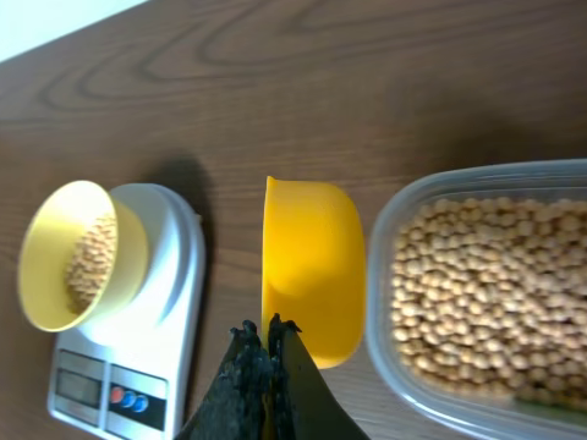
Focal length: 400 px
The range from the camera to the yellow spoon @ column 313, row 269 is 4.5 inches.
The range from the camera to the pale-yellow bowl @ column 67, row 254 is 13.3 inches.
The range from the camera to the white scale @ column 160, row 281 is 12.0 inches.
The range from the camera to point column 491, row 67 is 11.1 inches.
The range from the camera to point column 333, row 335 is 4.5 inches.
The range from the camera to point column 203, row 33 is 16.4 inches.
